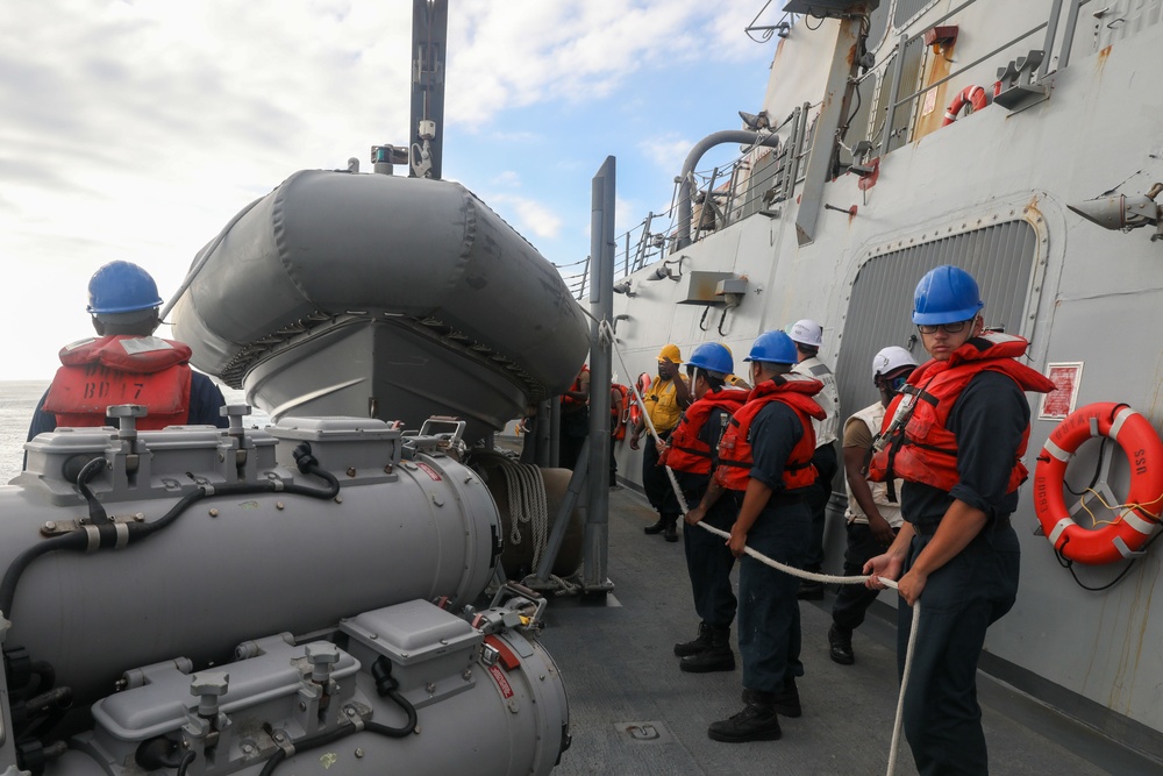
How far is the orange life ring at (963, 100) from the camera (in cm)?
484.8
